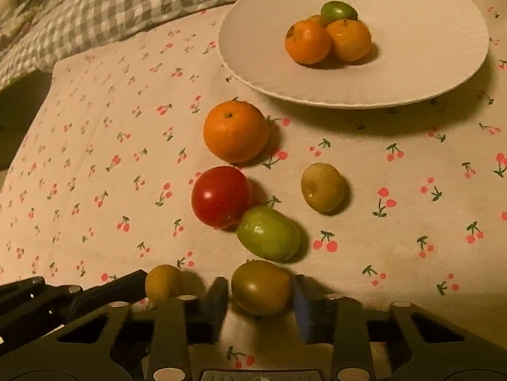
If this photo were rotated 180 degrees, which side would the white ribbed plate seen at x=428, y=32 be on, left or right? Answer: left
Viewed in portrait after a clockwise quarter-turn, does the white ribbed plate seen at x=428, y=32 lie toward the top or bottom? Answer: bottom
